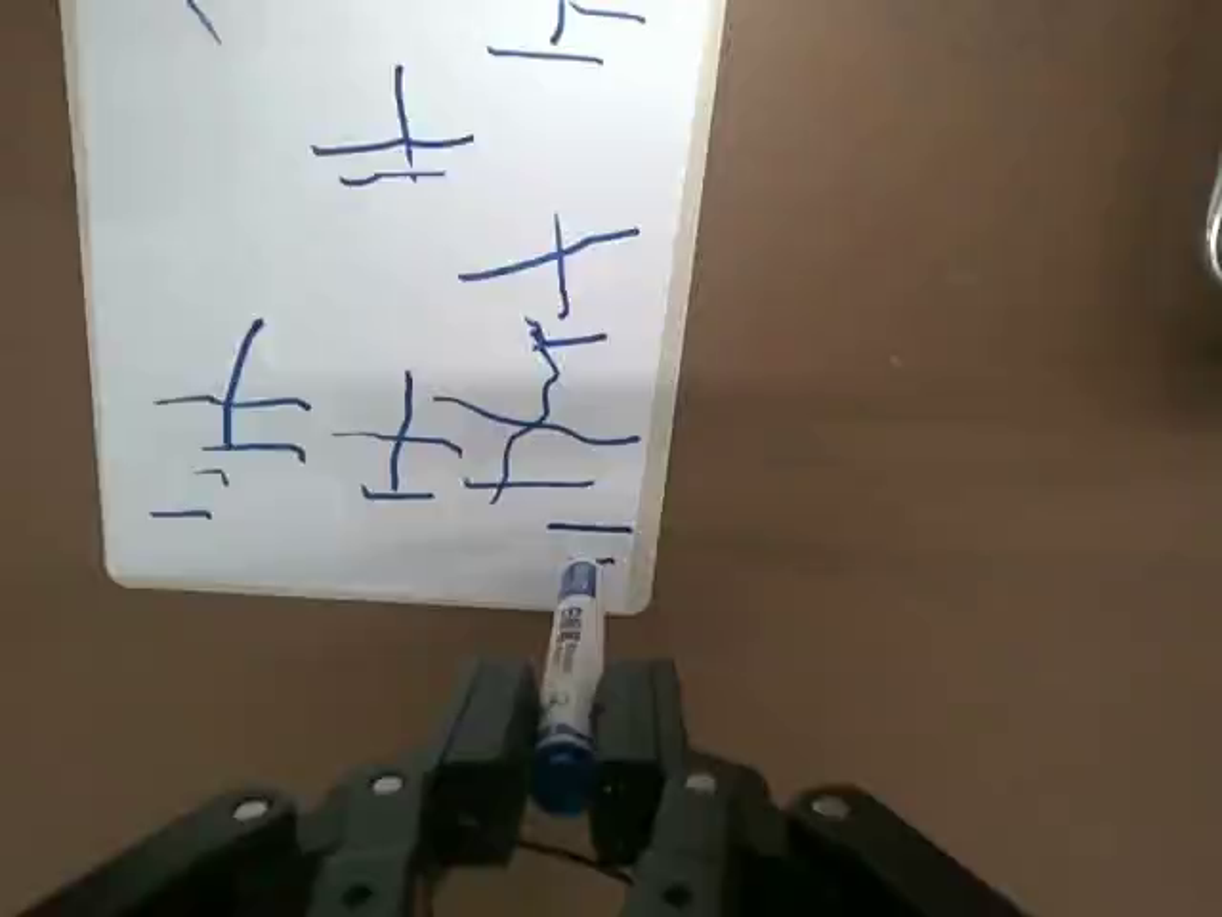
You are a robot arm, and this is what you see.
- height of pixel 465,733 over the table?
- It's 19.3cm up.
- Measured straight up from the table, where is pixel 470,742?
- It's 19.6cm up.
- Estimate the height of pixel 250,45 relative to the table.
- It's 0.0cm up.
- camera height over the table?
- The camera is at 29.5cm.
